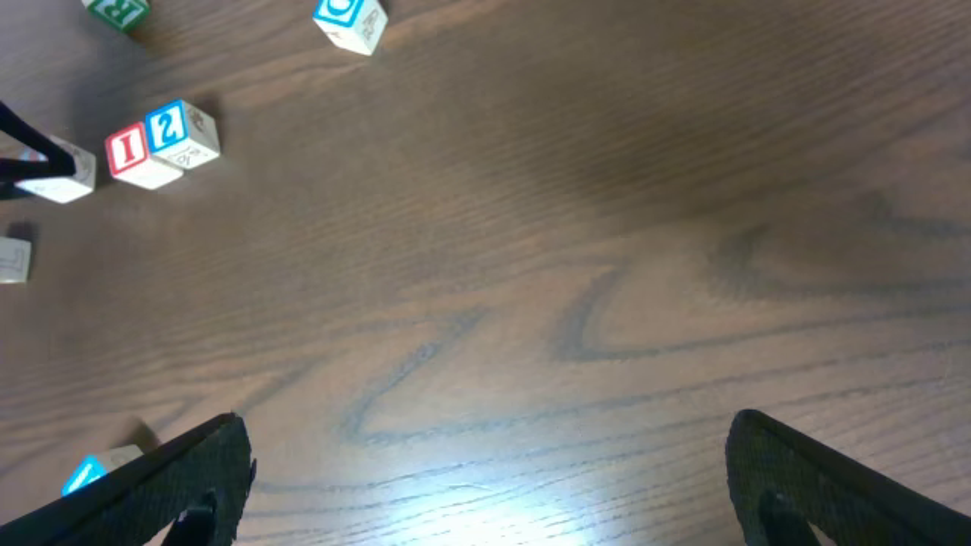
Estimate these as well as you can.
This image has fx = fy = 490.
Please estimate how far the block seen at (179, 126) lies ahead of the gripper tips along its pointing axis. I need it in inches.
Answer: 9.7in from the fingertips.
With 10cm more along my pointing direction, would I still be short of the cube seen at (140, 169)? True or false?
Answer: true
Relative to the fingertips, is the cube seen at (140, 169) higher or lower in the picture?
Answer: The cube seen at (140, 169) is higher in the picture.
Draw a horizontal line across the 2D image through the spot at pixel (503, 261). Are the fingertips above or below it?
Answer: In the 2D image, the fingertips are below the spot at pixel (503, 261).
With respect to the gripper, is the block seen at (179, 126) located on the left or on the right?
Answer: For the block seen at (179, 126), it's left.
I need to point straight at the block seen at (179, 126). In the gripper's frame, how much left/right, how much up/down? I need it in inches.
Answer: Go 7.6in left and 1.0in up.
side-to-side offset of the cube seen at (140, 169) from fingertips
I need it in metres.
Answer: 0.224m left, approximately.
